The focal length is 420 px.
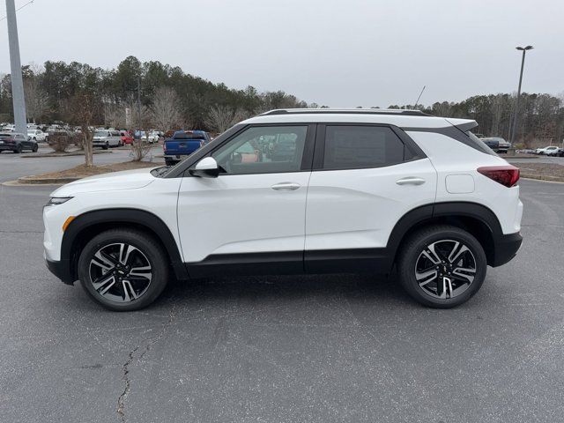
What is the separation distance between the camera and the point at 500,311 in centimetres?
390

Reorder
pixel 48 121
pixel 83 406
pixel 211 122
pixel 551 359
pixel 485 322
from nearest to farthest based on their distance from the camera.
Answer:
1. pixel 83 406
2. pixel 551 359
3. pixel 485 322
4. pixel 211 122
5. pixel 48 121

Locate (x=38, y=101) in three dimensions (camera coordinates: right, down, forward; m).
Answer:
(-44.02, -19.82, 76.38)

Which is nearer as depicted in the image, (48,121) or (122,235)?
(122,235)

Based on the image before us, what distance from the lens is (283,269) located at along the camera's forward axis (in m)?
3.82

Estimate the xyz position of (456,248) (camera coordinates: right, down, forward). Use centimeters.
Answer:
(160, 33, 387)

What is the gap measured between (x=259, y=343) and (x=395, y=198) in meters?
1.69

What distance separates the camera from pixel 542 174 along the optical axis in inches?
631

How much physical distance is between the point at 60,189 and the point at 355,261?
2.76 metres

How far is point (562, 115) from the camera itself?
79562 mm

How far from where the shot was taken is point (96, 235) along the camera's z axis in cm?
382

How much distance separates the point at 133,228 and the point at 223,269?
35.1 inches

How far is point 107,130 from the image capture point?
1649 inches

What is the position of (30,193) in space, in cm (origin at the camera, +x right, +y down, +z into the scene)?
(-673, -48, 1131)

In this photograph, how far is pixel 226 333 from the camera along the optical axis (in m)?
3.50

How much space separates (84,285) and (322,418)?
249 cm

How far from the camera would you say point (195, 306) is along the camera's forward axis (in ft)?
13.2

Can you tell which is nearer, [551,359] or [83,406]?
[83,406]

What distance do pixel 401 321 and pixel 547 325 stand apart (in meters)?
1.22

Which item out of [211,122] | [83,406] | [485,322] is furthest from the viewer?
[211,122]

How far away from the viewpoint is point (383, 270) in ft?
12.8

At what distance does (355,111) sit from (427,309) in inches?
78.4

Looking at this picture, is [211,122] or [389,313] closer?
[389,313]
